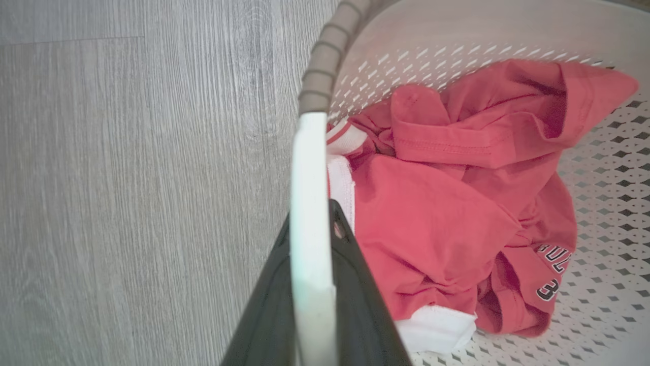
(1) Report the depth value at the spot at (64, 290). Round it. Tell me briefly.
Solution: Roughly 21 cm from the viewpoint.
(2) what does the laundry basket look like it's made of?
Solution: It looks like light-colored plastic.
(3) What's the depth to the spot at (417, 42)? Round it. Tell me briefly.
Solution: Depth: 14 cm.
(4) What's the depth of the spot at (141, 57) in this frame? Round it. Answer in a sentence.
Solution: Its depth is about 23 cm.
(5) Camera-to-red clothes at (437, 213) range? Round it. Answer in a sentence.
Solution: That's 18 cm.
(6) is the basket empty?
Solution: No, there are red and white clothes in it.
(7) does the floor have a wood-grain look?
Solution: Yes, it's gray with a wood-grain pattern.
